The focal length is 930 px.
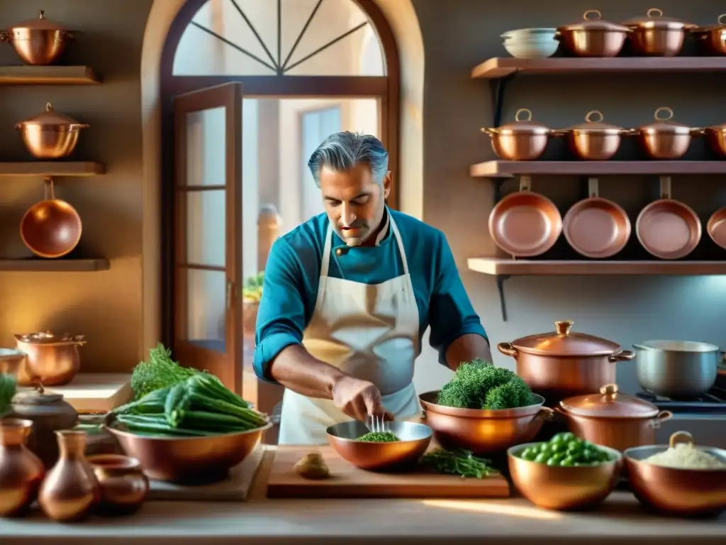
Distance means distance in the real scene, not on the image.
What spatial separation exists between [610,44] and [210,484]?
2721 millimetres

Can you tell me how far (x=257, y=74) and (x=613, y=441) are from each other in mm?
3030

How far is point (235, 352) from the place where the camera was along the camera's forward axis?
422 centimetres

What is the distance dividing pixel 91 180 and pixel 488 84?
184cm

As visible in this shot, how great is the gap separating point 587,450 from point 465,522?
0.94ft

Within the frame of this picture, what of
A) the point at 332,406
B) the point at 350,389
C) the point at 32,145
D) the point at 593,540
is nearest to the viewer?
the point at 593,540

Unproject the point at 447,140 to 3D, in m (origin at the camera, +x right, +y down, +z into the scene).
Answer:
(0.38, -0.60, 4.18)

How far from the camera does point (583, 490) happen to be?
1823mm

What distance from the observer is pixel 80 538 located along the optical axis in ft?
5.67

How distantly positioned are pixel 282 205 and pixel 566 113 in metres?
5.90

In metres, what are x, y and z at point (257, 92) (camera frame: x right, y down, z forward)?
(-0.51, -0.87, 4.51)

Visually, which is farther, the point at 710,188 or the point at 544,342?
the point at 710,188

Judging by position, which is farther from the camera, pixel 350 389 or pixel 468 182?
pixel 468 182

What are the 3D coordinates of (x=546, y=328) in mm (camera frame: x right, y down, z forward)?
(835, 253, 4211)

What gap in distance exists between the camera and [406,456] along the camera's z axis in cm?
204

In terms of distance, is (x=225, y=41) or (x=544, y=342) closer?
(x=544, y=342)

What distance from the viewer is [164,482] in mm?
2025

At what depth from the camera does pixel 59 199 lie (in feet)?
13.7

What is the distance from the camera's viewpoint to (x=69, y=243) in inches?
162

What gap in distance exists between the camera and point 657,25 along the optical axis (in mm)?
3889

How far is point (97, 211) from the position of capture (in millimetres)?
4207

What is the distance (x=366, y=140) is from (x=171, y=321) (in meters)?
2.34

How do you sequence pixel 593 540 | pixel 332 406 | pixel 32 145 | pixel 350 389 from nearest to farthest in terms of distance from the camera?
1. pixel 593 540
2. pixel 350 389
3. pixel 332 406
4. pixel 32 145
